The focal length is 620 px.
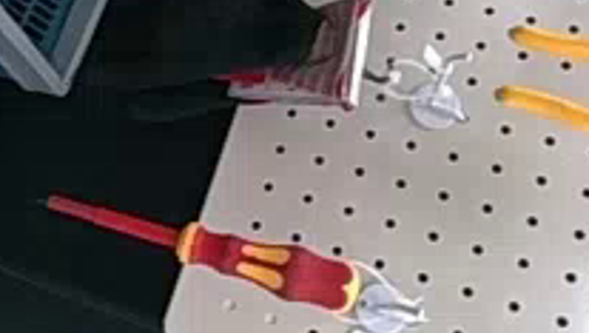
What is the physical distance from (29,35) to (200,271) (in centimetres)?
21.5

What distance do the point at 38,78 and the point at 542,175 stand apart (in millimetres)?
347

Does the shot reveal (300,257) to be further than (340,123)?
No

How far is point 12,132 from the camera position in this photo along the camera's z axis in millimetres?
498

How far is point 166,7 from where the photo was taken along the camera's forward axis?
43.0cm

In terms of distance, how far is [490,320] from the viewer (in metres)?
0.432

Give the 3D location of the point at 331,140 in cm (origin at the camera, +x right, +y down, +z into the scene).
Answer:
(2.5, -1.9, 45.9)

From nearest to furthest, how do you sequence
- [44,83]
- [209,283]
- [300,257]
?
1. [300,257]
2. [44,83]
3. [209,283]

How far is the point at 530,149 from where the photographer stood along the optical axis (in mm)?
459

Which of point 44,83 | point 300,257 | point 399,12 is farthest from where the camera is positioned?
point 399,12

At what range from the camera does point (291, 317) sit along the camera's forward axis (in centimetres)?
42.9

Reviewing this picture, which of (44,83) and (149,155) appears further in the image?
(149,155)

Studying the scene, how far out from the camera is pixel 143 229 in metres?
0.357

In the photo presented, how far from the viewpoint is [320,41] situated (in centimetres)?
40.3

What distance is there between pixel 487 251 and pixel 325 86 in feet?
0.524

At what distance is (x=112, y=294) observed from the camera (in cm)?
45.5

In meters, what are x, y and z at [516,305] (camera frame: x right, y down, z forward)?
(0.141, 0.090, 0.438)

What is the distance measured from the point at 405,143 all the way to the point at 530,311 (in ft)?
0.439

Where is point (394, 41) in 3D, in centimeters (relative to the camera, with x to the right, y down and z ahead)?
(7.2, -9.4, 47.8)

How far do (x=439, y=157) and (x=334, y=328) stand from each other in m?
0.139

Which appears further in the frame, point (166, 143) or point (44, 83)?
point (166, 143)

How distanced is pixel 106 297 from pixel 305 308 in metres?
0.146

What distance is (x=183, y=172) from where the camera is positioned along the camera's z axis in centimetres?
48.1
